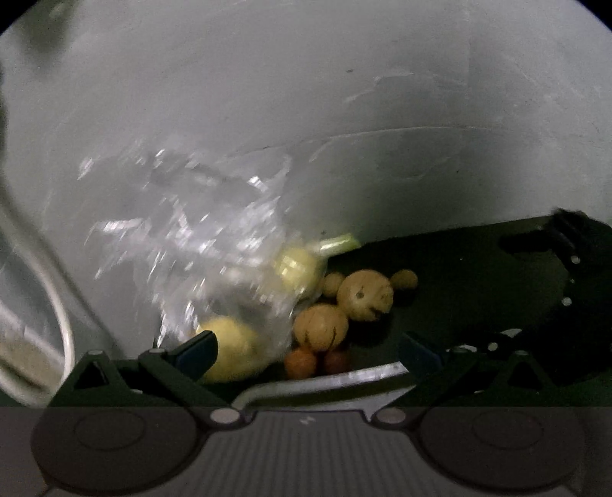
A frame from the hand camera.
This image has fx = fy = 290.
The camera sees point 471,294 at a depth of 27.5 centimeters.
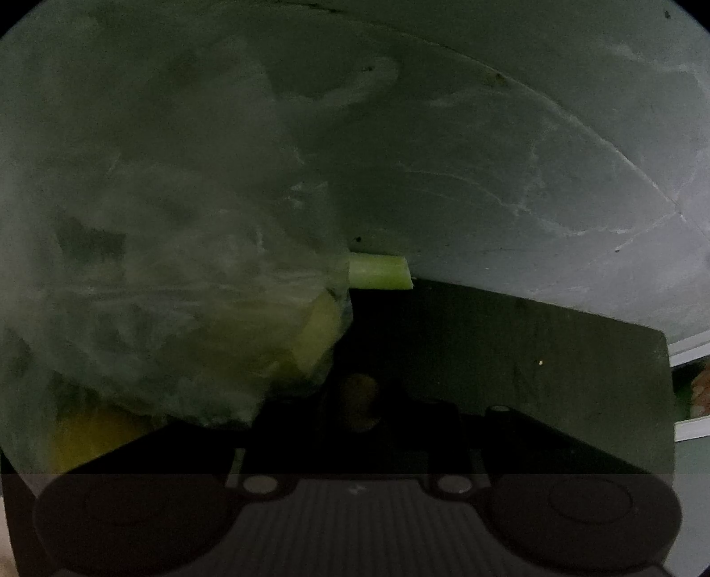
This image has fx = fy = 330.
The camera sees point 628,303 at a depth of 25.2 centimeters.
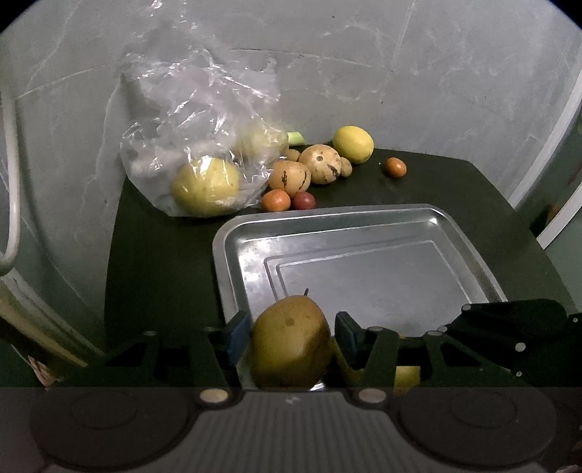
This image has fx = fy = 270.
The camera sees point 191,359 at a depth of 7.6 centimeters.
